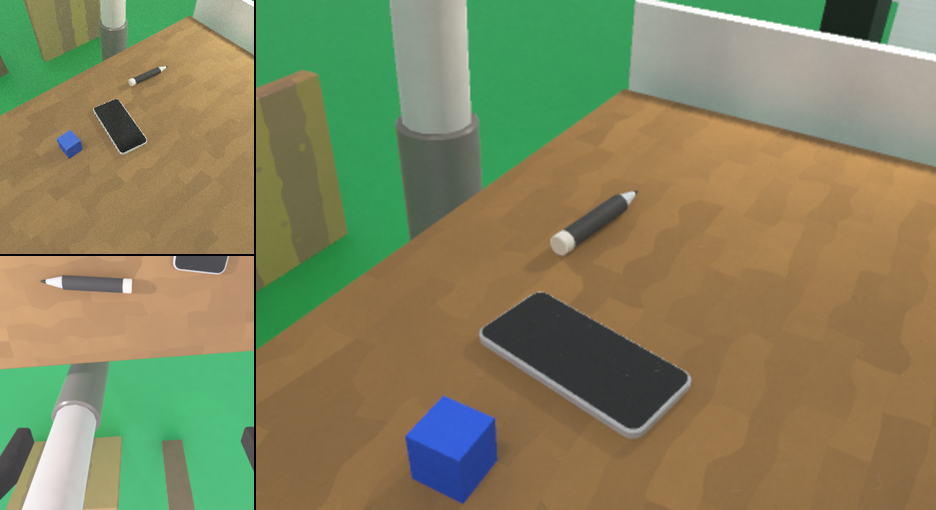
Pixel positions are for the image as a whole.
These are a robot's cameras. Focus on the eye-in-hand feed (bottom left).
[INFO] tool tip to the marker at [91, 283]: 28.0 centimeters.
